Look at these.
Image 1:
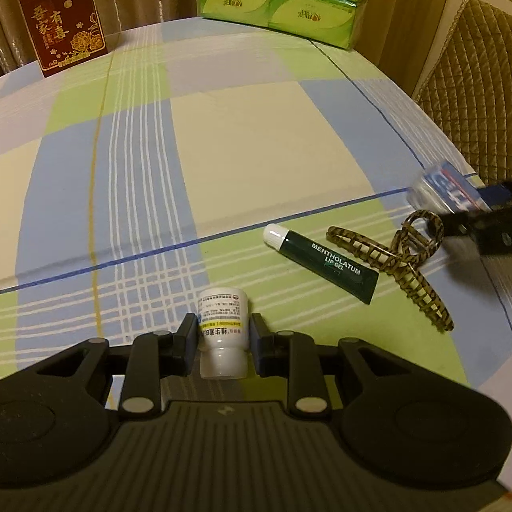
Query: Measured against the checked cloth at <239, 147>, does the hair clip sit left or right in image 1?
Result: right
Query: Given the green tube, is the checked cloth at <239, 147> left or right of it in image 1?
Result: left
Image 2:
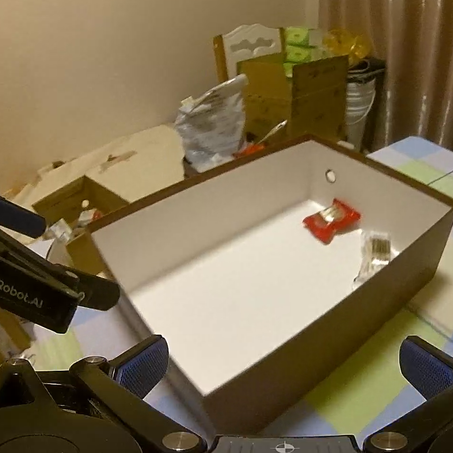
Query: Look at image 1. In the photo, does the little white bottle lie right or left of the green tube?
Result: left
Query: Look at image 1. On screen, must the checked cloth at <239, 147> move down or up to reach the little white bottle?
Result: down
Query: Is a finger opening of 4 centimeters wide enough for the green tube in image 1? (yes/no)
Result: Yes.
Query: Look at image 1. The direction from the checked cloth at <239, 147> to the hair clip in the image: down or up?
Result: down
